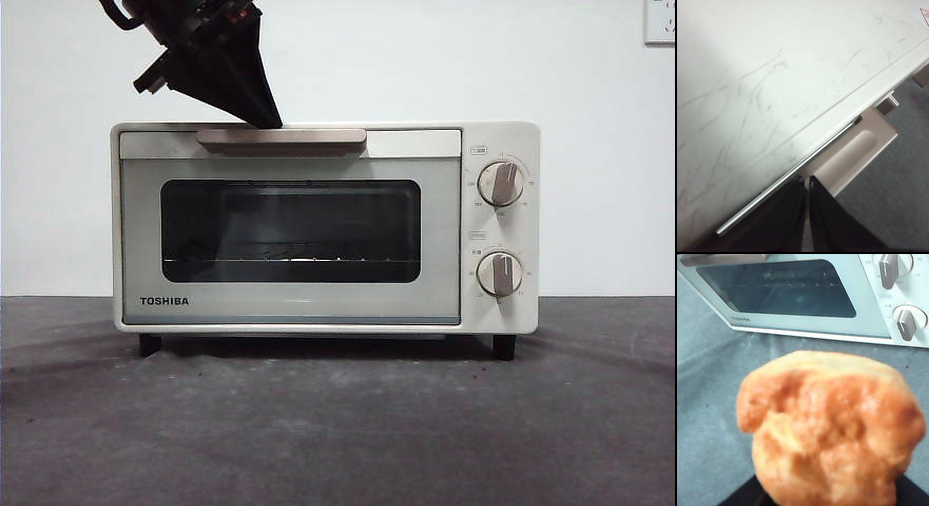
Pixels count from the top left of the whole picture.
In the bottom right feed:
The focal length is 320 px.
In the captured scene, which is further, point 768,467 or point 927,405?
point 927,405

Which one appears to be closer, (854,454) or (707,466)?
(854,454)

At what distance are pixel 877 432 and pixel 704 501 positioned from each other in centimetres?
41.4

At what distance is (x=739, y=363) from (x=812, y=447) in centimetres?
49.6

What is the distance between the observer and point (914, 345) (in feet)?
1.229

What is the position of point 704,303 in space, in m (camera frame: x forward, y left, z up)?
(0.718, 0.211, 0.164)

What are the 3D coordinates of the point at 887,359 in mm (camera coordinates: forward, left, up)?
(421, -111, 27)

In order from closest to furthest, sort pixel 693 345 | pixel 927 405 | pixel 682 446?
pixel 927 405 → pixel 682 446 → pixel 693 345

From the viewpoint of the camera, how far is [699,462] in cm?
47.5

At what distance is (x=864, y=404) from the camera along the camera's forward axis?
7.5 cm

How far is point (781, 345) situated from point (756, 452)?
45.6cm

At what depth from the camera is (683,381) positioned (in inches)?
23.57

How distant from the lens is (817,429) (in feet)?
0.243

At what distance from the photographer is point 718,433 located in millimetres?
490

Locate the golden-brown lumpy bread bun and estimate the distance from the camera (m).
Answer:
(832, 439), 0.075 m

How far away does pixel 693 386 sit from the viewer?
577mm

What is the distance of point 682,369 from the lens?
620mm

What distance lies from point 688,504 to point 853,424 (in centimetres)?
43.1
